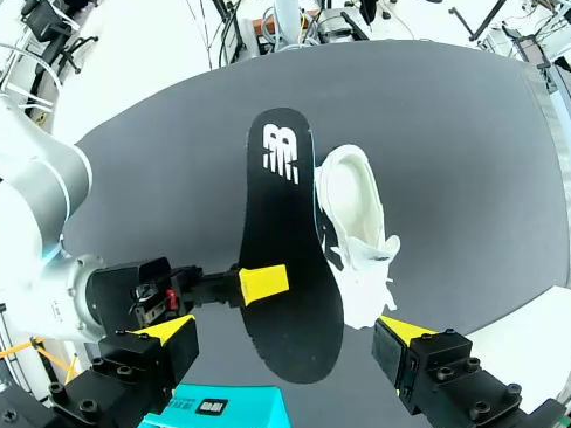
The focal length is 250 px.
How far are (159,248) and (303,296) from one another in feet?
1.247

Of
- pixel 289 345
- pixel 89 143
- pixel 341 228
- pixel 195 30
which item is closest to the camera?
pixel 289 345

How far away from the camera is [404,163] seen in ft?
1.367

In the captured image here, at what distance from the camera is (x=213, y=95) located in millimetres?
467

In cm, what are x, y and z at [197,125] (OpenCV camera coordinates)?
(-18.2, -18.4, 46.7)

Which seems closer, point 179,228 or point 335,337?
point 335,337

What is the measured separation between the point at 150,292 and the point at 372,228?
298mm

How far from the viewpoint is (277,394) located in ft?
1.301

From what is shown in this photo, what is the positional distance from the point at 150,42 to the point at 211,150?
1.838 m

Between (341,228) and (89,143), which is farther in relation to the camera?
(89,143)

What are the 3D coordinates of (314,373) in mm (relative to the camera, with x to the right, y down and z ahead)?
(27, 150, 197)

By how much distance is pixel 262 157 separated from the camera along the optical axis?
21.0 cm

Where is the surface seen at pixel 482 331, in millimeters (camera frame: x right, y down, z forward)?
(426, 246, 360)

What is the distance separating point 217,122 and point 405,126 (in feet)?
1.217

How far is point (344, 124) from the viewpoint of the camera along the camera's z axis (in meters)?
0.433

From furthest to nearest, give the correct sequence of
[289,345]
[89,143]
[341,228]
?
[89,143] → [341,228] → [289,345]

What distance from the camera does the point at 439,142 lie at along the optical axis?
41.0 centimetres

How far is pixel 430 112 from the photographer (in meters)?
0.415

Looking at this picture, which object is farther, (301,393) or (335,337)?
(301,393)

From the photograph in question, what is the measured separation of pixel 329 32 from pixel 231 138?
866mm

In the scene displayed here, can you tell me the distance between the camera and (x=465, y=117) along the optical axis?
15.94 inches

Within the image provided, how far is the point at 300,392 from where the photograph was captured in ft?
1.354

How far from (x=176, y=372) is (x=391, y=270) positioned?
0.408m
